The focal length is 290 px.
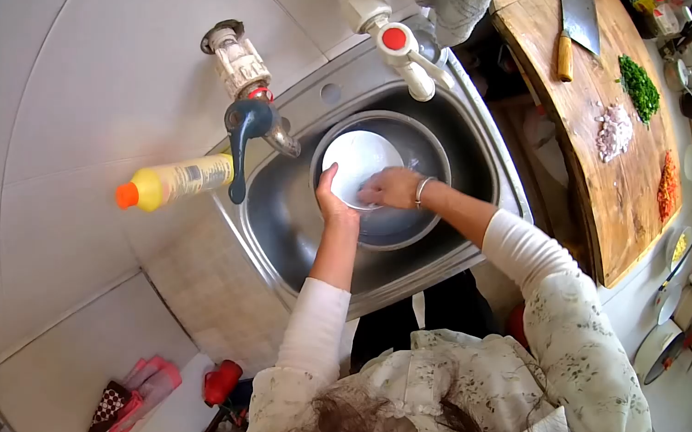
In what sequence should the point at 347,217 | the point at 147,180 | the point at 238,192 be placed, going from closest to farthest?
1. the point at 238,192
2. the point at 147,180
3. the point at 347,217

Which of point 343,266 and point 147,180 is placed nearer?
point 147,180

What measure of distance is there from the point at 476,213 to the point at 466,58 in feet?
2.651

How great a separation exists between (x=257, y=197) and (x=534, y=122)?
0.848m

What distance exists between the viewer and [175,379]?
121.3 cm

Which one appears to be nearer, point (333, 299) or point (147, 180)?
point (147, 180)

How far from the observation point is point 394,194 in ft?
1.400

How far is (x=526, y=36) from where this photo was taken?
1.152 ft

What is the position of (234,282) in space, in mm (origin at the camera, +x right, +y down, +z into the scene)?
(-595, 365, 1427)

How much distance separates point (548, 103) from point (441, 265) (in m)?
0.361

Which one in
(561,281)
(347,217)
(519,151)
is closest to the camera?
(561,281)

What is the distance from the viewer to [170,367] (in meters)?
1.239

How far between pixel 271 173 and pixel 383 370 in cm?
39.9

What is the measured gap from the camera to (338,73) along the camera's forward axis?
39.8cm

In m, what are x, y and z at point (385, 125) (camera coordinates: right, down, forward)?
(0.074, -0.164, 0.498)

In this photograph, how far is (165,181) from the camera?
293 mm

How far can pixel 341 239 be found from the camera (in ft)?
1.472

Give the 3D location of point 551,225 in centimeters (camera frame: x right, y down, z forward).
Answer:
(88.1, 4.6, 98.7)

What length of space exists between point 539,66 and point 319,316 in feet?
1.807

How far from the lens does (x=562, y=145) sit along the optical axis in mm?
431

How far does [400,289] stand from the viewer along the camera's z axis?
477mm

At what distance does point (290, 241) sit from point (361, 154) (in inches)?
9.05

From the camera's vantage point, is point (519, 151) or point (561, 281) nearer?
point (561, 281)
